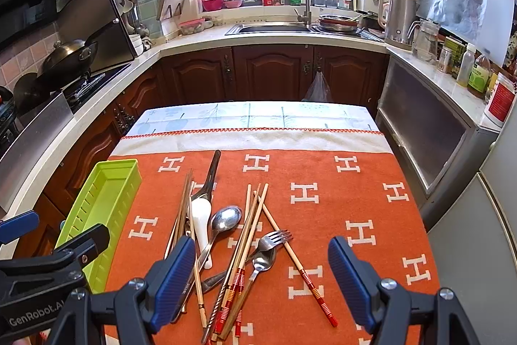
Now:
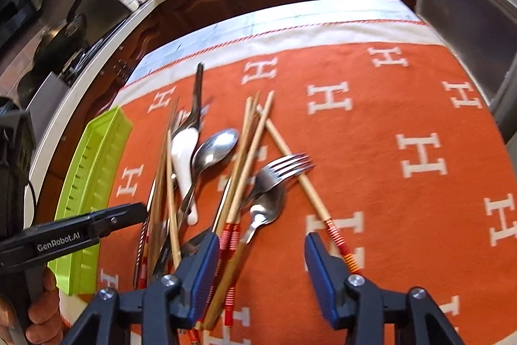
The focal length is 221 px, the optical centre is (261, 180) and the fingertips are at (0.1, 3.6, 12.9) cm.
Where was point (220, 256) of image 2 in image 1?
[234, 289]
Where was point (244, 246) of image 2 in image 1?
[251, 284]
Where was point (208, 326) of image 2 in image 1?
[223, 338]
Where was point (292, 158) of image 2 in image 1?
[279, 232]
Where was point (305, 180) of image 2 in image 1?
[288, 246]
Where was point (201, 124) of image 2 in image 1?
[212, 197]
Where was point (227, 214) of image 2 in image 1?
[239, 263]
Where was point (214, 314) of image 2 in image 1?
[228, 329]
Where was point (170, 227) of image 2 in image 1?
[194, 270]
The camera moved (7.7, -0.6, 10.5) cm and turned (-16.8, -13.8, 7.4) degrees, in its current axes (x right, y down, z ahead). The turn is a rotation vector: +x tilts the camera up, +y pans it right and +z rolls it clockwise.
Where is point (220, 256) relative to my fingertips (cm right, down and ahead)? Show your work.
In image 1: (234, 289)
Lens distortion: significant, but it mostly cancels in the depth
With the camera's turn undone = (234, 289) rotated by (16.8, 13.8, -7.4) degrees = (297, 216)
Disparity in x = 297 - 220 = 77 px
Pixels from centre = 297 - 261 = 36 px
Depth = (focal length · move right - pixels from centre · move ahead) / disparity = (221 · 7.7 - 36 · 10.5) / 77 = (1701.7 - 378) / 77 = 1323.7 / 77 = 17.2 cm
Right of the camera ≈ -3.3 cm
Down from the camera ≈ 6.3 cm
From the fingertips = (right, down, depth) - fingertips = (-3.3, 6.3, 17.2) - (0.1, 3.6, 12.9) = (-3.4, 2.7, 4.3) cm
Between the fingers? no
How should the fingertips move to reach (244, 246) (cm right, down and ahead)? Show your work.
In image 1: (251, 284)
Lens distortion: small
With the camera's turn undone = (251, 284) rotated by (16.8, 13.8, -7.4) degrees = (312, 211)
Disparity in x = 312 - 244 = 68 px
Pixels from centre = 312 - 261 = 51 px
Depth = (focal length · move right - pixels from centre · move ahead) / disparity = (221 · 7.7 - 51 · 10.5) / 68 = (1701.7 - 535.5) / 68 = 1166.2 / 68 = 17.2 cm
Right of the camera ≈ -1.3 cm
Down from the camera ≈ 5.3 cm
From the fingertips = (right, down, depth) - fingertips = (-1.3, 5.3, 17.2) - (0.1, 3.6, 12.9) = (-1.4, 1.7, 4.3) cm
Between the fingers? no
